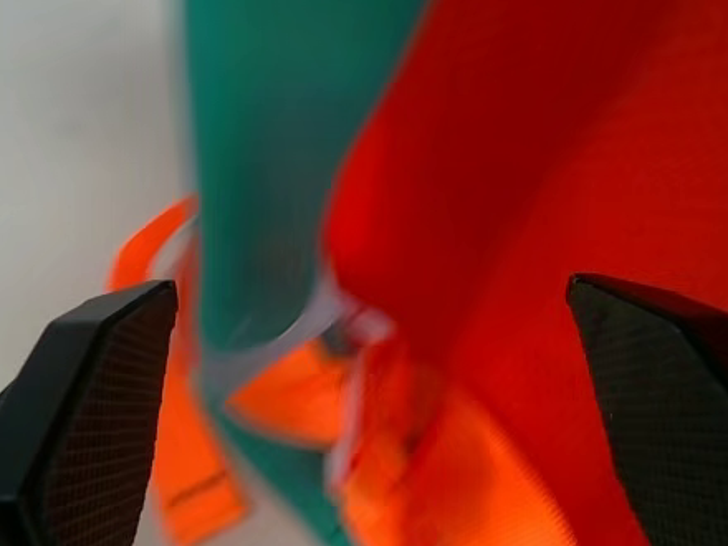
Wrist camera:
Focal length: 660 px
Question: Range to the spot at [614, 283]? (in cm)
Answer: It's 9.6 centimetres away.

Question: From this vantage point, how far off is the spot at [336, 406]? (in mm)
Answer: I'd estimate 157 millimetres.

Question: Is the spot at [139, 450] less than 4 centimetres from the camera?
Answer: no

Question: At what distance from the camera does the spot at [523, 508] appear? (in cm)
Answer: 13.8 centimetres or so.

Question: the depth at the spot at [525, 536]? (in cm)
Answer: Its depth is about 13.5 centimetres.

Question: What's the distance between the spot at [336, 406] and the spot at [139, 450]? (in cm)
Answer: Estimated: 7.8 centimetres.

